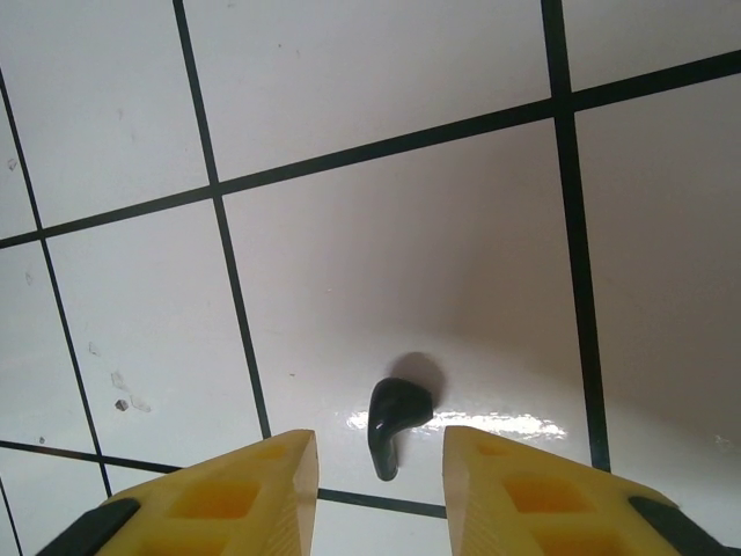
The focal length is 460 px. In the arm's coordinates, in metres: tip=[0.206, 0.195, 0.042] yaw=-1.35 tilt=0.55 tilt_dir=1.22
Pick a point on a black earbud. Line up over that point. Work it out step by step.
Black earbud: at (396, 417)
Where the gripper would land: (427, 401)
Offset right in the picture ~ -0.006 m
Offset up in the picture ~ -0.004 m
Picture right, in the arm's axes = (cos(yaw), sin(yaw)) = (cos(-1.35), sin(-1.35)) = (0.219, -0.976)
Picture up, in the arm's axes = (-sin(yaw), cos(yaw)) = (0.976, 0.219)
Move = offset right * picture right + offset up * picture up = -0.006 * (0.219, -0.976) + (-0.004) * (0.976, 0.219) = (-0.005, 0.005) m
New position = tip + move = (0.206, 0.195) + (-0.005, 0.005) = (0.201, 0.200) m
Distance to move = sqrt((-0.005)**2 + 0.005**2) = 0.007 m
Lined up already (within 0.02 m)? 0.007 < 0.02, so yes
